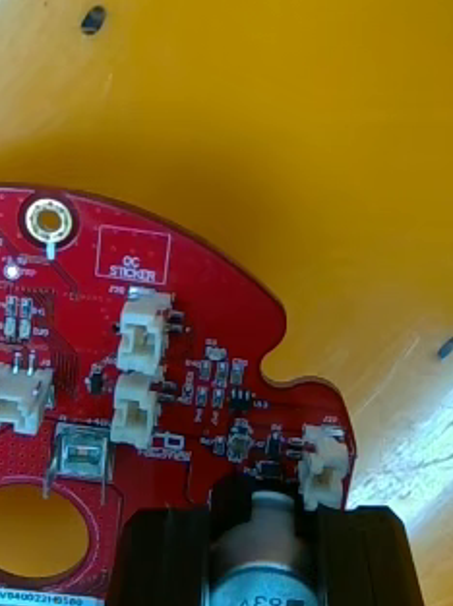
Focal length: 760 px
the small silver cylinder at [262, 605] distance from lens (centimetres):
10
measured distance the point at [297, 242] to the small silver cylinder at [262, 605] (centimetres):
6
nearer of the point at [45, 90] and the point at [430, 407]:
point at [45, 90]
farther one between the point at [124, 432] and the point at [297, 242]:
point at [297, 242]
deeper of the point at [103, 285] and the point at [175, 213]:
point at [175, 213]
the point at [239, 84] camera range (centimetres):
12
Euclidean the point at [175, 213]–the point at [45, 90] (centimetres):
3
